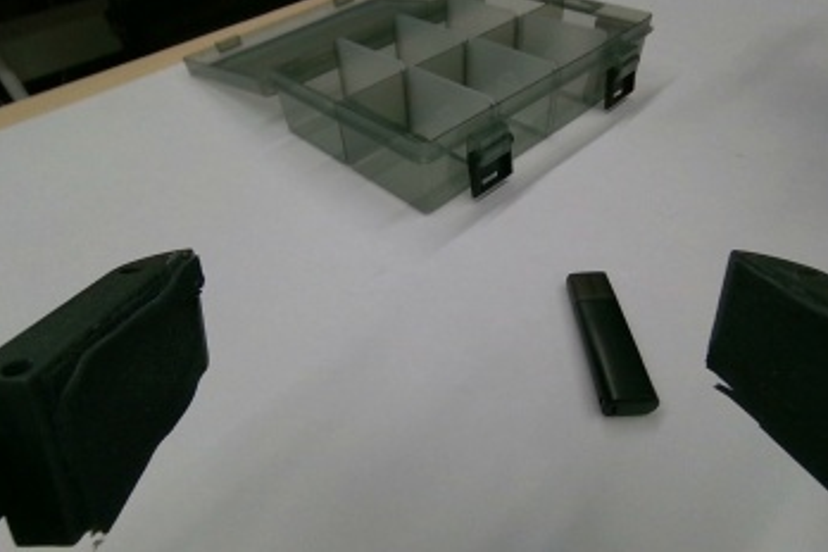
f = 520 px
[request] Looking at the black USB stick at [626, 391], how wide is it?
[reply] 1.6 cm
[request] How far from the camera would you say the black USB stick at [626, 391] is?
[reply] 16.9 cm
